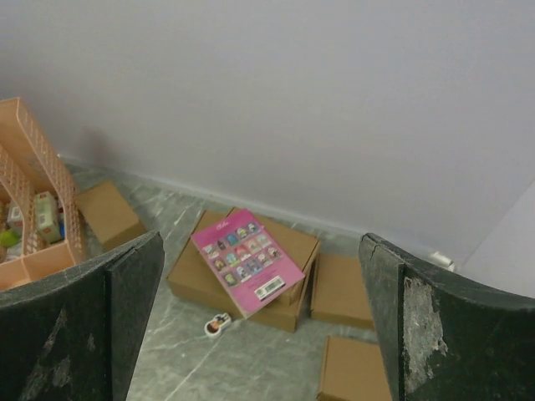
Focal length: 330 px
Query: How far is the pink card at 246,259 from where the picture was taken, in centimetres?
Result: Roughly 61.1 centimetres.
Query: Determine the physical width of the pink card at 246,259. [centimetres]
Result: Roughly 12.7 centimetres.
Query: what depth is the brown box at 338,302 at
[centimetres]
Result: Roughly 62.1 centimetres.
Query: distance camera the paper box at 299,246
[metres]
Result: Roughly 0.637 metres.
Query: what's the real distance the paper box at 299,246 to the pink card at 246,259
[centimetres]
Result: Roughly 10.7 centimetres.
